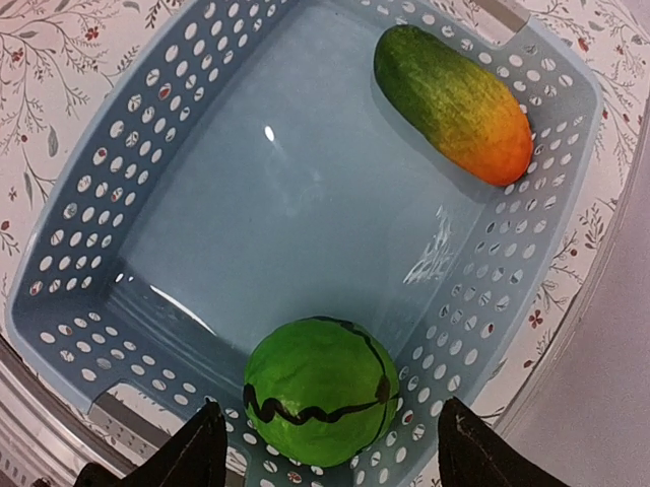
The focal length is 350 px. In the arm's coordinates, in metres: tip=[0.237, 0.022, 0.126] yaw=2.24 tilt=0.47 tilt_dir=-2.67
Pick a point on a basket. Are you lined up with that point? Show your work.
Basket: at (301, 203)
Going straight down, the gripper lands at: (319, 368)
Gap right in the picture ≈ -0.005 m
Gap up in the picture ≈ 0.078 m
Picture right, in the arm's axes = (cos(yaw), sin(yaw)) = (cos(2.24), sin(2.24)) = (-0.620, 0.784)
Picture up, in the arm's axes = (-sin(yaw), cos(yaw)) = (-0.784, -0.620)
Move = gap right * picture right + gap up * picture up = -0.005 * (-0.620, 0.784) + 0.078 * (-0.784, -0.620) = (-0.058, -0.052) m
New position = tip + move = (0.237, 0.022) + (-0.058, -0.052) = (0.179, -0.030) m
Distance to move = sqrt((-0.058)^2 + (-0.052)^2) = 0.078 m
Lined up (within 0.02 m)? 0.078 >= 0.02, so no
